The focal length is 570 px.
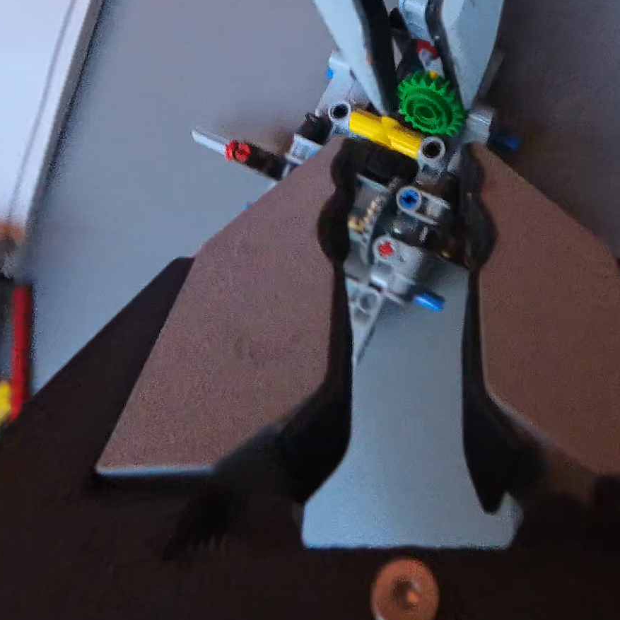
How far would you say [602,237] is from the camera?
0.551ft

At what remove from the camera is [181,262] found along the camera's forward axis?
0.327ft

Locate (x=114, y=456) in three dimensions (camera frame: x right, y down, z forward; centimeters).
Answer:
(-2.1, 1.5, 7.4)

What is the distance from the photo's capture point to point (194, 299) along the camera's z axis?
0.09 meters

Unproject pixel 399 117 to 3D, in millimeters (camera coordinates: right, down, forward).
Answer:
(27, -59, 162)

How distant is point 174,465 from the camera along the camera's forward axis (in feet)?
0.24

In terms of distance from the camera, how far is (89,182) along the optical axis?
8.96 inches

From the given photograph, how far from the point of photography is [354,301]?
0.17 meters

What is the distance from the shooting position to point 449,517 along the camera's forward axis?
184 mm

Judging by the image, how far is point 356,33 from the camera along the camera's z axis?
0.14 m

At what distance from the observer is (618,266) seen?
0.09 m

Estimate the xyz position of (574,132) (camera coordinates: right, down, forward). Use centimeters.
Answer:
(8.8, -5.9, 17.0)
